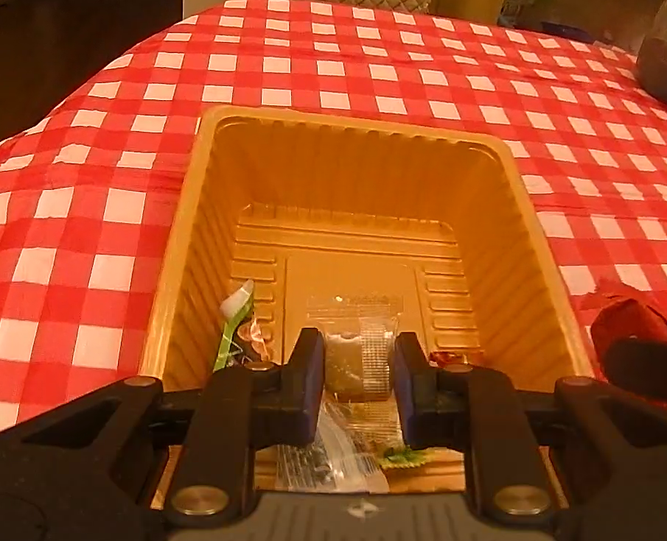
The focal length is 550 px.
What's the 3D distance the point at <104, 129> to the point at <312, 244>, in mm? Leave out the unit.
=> 207
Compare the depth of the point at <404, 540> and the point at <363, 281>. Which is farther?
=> point at <363, 281>
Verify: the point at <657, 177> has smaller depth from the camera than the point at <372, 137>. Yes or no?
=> no
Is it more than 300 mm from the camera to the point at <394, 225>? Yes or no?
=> yes
